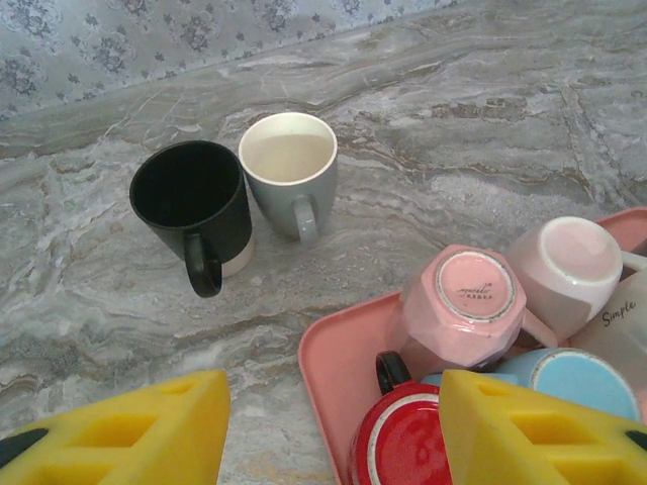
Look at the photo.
Of the red mug at [398, 445] and the black mug at [187, 191], is the black mug at [187, 191] the one that isn't nearer the camera?
Answer: yes
If a grayscale depth render shows close things white and distant things black, which would be blacker, the black mug at [187, 191] or the light blue mug at [569, 374]?
Answer: the black mug
Would turning the camera right swing it away from or toward the light blue mug at [569, 374]?
Answer: toward
Would pulling the light blue mug at [569, 374] toward the red mug at [398, 445] mean dragging it to the right in the image?
Answer: no
If the image were rotated 180 degrees, which side of the red mug at [398, 445] would the black mug at [187, 191] be on, left or right?
Answer: right
Viewed in portrait after an anticlockwise quarter-turn, does the black mug at [187, 191] lie toward the bottom or top?
Answer: bottom
